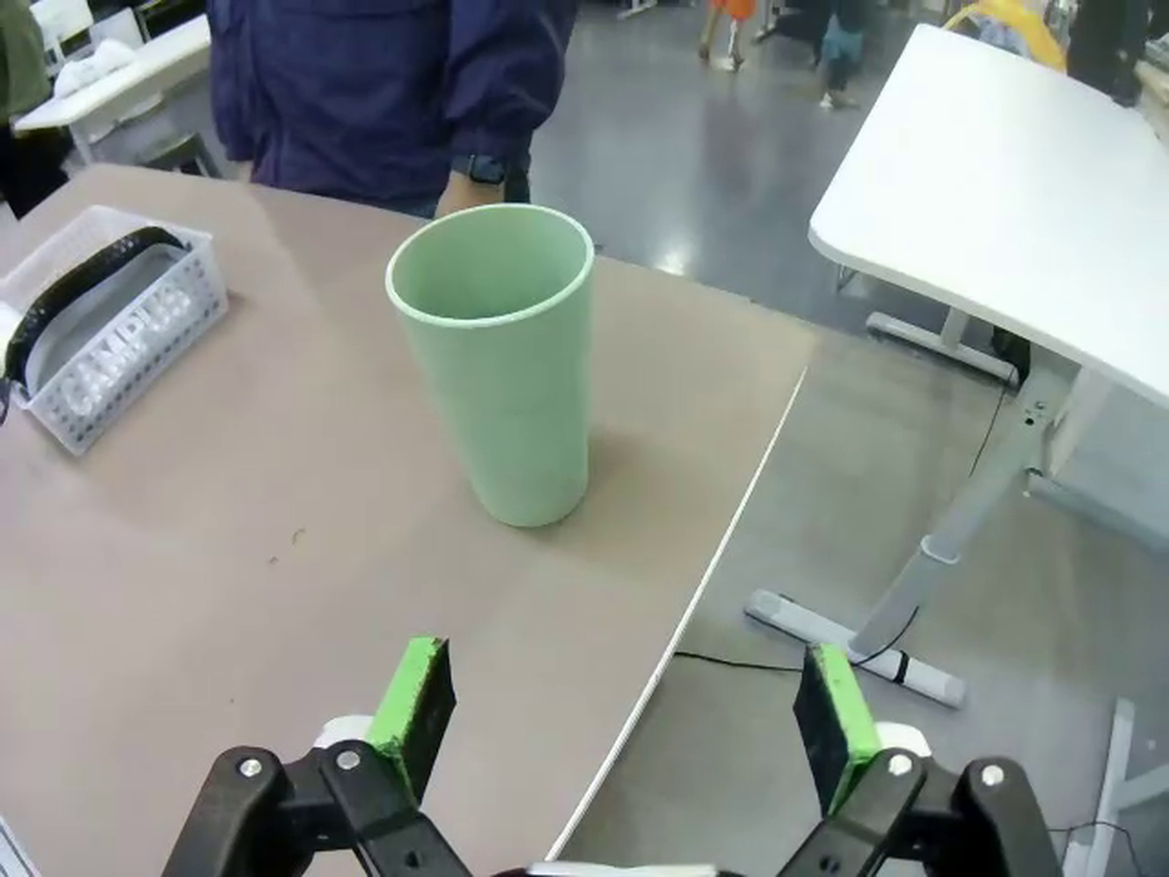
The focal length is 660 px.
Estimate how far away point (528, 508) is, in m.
0.348
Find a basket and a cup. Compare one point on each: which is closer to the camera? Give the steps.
Basket: pixel (176, 309), depth ≈ 46.1 cm
Cup: pixel (488, 287), depth ≈ 31.6 cm
Depths: 31.6 < 46.1
Answer: cup
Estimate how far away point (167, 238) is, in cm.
45.8
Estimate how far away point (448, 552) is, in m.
0.358
